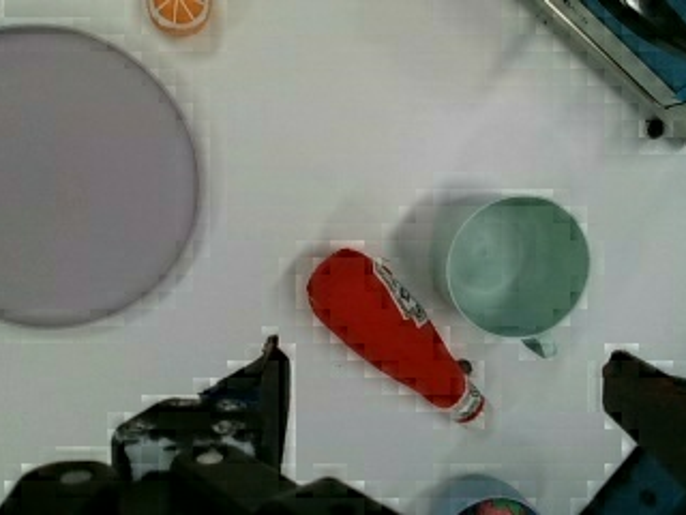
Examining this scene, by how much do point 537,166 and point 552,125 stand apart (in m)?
0.04

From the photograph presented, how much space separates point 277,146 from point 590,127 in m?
0.26

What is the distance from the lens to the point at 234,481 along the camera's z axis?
9.4 cm

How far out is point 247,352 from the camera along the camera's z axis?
0.57m

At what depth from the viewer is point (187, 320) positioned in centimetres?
57.2

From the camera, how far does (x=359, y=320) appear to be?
1.787 feet

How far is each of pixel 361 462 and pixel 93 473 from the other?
49.5 cm

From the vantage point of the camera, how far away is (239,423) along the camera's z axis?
11.5 cm

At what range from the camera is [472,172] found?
1.853 ft

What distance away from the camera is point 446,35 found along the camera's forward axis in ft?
1.86

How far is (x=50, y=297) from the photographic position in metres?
0.55

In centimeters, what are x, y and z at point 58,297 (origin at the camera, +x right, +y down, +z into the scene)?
(-24.0, 3.4, 55.1)

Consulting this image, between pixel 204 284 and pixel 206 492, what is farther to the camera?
pixel 204 284

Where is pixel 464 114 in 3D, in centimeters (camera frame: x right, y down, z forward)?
(10.3, -12.1, 56.6)

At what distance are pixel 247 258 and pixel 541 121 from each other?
0.28 metres

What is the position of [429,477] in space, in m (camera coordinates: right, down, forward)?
(0.073, 0.185, 0.564)

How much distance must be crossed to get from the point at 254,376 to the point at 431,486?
18.41 inches

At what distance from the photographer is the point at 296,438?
0.57m

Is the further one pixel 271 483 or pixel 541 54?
pixel 541 54
